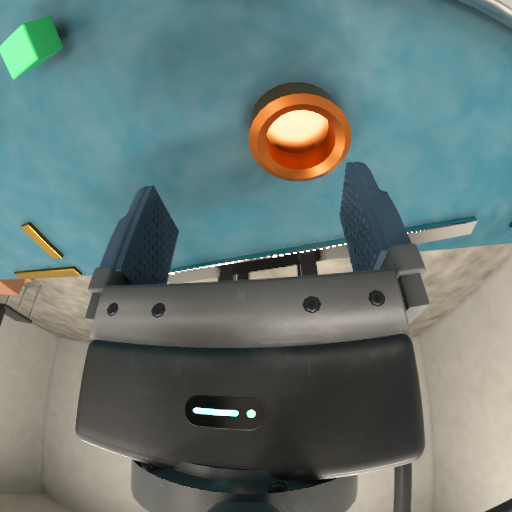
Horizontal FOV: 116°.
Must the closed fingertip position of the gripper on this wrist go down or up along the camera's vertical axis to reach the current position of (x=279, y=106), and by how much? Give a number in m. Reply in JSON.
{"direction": "up", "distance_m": 0.057}

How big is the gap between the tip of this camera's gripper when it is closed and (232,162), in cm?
8.1

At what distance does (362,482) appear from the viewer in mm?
2563

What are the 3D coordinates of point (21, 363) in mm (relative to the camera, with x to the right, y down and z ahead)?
(-5094, 2335, 3421)

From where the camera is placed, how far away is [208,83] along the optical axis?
0.137 m

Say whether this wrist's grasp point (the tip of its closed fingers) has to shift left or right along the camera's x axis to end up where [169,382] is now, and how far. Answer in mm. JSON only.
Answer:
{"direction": "left", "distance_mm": 19}

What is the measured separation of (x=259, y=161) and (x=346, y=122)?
0.063m

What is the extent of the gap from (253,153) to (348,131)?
2.52 inches

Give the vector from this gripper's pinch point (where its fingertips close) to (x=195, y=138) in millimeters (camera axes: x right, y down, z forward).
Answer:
(-43, -59, 45)

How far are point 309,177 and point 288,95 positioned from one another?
6.2 cm

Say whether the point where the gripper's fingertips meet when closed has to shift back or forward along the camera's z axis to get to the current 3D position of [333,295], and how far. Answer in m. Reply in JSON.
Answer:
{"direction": "back", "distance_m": 0.064}

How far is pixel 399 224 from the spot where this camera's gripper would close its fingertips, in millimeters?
74

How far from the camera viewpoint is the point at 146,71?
125 millimetres

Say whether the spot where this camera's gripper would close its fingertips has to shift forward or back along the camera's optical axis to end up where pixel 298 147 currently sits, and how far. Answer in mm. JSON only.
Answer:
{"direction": "forward", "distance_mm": 49}

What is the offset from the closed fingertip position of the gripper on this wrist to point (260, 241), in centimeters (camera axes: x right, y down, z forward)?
(0.7, 1.4, 15.0)

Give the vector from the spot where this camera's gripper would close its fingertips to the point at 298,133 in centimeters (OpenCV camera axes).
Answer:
(3.3, -5.9, 3.9)

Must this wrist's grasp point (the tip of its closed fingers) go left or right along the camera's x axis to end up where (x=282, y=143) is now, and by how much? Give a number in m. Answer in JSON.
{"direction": "right", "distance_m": 0.022}

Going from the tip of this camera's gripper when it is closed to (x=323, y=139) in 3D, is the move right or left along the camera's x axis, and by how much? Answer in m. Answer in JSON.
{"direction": "right", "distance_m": 0.053}

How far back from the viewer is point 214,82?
0.449 feet

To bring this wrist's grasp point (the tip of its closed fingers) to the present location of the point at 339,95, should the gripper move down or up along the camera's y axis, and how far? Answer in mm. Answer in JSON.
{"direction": "up", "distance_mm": 80}
